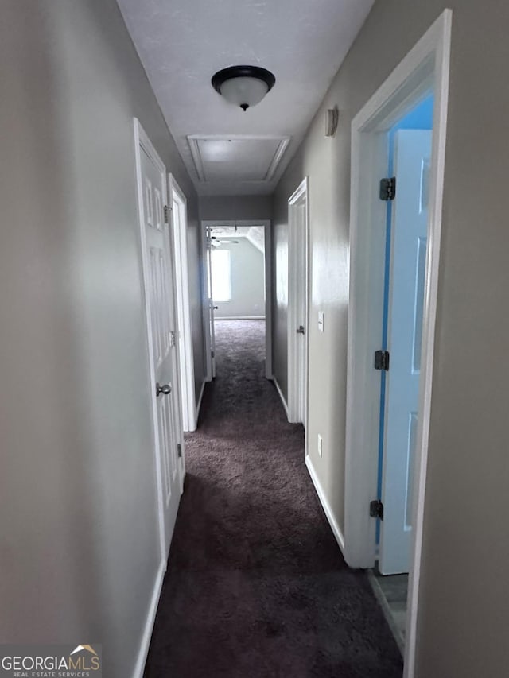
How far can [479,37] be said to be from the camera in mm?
834

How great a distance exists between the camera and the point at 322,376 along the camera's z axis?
242 centimetres

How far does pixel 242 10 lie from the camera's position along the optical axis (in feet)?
4.51

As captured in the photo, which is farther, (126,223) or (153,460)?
(153,460)

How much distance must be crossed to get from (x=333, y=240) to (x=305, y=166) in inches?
37.6

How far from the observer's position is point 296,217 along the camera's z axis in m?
3.41

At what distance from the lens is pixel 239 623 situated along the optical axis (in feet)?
5.40

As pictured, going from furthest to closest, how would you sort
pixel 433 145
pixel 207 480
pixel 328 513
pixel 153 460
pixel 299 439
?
1. pixel 299 439
2. pixel 207 480
3. pixel 328 513
4. pixel 153 460
5. pixel 433 145

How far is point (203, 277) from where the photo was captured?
502 centimetres

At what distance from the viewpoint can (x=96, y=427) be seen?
105 cm

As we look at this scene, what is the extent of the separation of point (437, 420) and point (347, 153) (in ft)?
4.15

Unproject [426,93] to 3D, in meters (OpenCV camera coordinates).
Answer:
(0.53, -0.76, 1.24)

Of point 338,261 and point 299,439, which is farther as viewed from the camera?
point 299,439

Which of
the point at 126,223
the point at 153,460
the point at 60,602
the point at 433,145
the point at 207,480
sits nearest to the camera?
the point at 60,602

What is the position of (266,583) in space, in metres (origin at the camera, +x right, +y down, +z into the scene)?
(0.05, 1.13, 1.86)

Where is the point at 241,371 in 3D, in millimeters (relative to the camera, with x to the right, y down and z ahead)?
(-183, 455, 5613)

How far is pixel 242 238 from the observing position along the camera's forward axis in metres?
10.6

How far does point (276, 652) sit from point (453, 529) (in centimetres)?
98

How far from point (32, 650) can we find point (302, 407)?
3145mm

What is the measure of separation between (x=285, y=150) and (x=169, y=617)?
2981 mm

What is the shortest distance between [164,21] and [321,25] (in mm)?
567

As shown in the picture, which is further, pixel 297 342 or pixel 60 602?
pixel 297 342

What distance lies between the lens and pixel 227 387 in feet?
16.0
